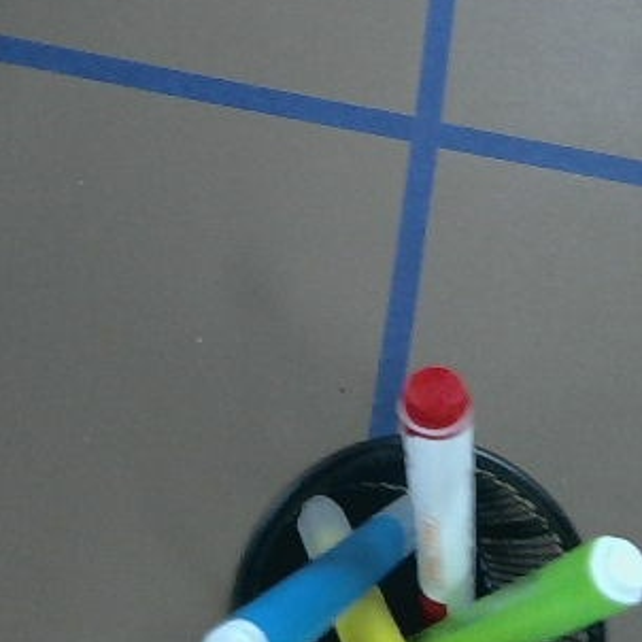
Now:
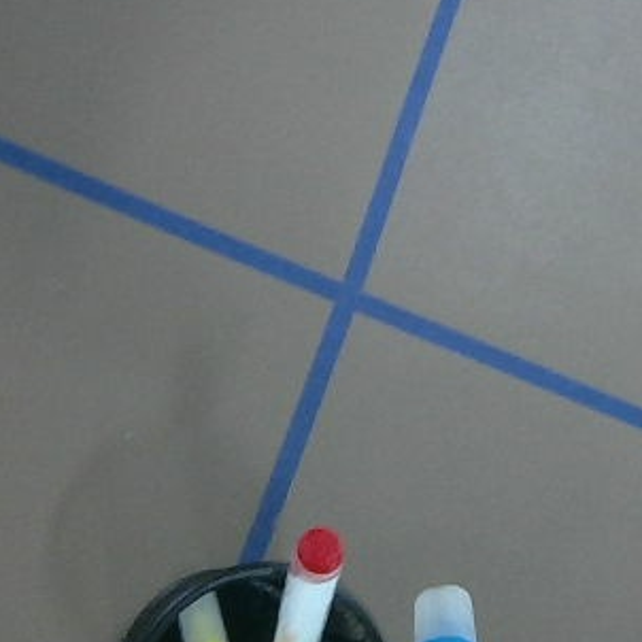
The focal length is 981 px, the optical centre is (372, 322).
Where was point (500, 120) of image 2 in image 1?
out of view
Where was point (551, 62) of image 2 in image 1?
out of view
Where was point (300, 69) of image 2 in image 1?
out of view
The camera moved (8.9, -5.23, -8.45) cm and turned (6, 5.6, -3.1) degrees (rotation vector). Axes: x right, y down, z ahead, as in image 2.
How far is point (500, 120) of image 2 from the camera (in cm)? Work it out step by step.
Match in image 1: out of view, so can't triangulate
Depth by eye ≈ 53.1 cm
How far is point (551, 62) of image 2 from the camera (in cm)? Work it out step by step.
Match in image 1: out of view, so can't triangulate
Depth by eye ≈ 55.1 cm
